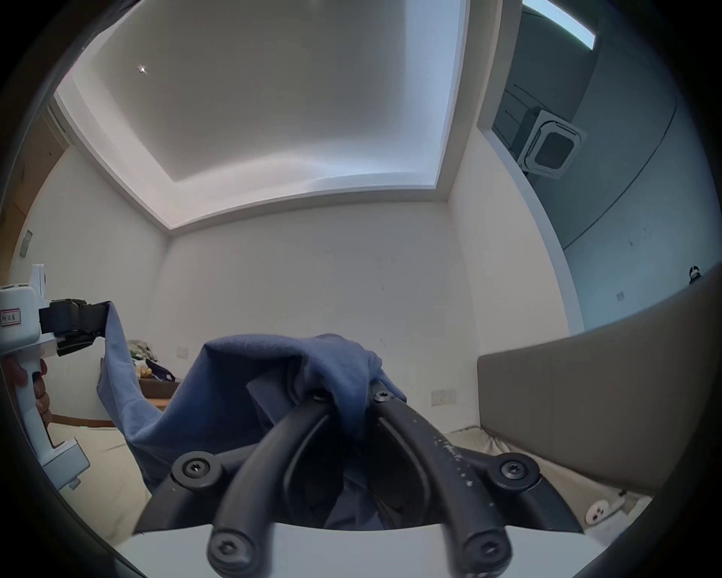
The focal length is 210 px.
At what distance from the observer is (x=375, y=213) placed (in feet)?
5.870

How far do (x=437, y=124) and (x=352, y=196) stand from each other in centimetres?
96.5

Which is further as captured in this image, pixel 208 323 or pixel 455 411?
pixel 208 323

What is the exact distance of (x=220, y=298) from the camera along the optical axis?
1.626 meters

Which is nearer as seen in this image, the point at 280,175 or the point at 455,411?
the point at 455,411

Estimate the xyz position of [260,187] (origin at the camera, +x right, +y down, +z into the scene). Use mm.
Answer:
(-1013, -1017, 1828)

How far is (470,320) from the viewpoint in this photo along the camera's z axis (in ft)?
4.619

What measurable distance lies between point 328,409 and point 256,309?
1.703 m

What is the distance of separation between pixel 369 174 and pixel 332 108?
0.729 metres

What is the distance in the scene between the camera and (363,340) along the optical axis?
4.693 ft

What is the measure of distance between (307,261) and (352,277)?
39.6 cm

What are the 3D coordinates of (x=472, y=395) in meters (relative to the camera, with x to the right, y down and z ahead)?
(0.763, 0.724, 1.222)

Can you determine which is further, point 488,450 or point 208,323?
point 208,323

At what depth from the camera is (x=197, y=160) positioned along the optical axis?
1.368m

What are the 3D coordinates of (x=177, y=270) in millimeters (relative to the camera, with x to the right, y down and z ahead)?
(-2057, -216, 1800)

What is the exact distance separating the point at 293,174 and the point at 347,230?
2.563 ft

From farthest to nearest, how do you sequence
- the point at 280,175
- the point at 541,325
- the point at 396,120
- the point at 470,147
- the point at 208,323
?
1. the point at 280,175
2. the point at 208,323
3. the point at 396,120
4. the point at 470,147
5. the point at 541,325

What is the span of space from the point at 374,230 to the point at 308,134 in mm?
979

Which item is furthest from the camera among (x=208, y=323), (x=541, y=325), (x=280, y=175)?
(x=280, y=175)

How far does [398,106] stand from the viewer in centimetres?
117.5

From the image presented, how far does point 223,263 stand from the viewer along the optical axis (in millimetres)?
1751

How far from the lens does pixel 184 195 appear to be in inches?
66.73

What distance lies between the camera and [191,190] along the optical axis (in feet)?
5.474
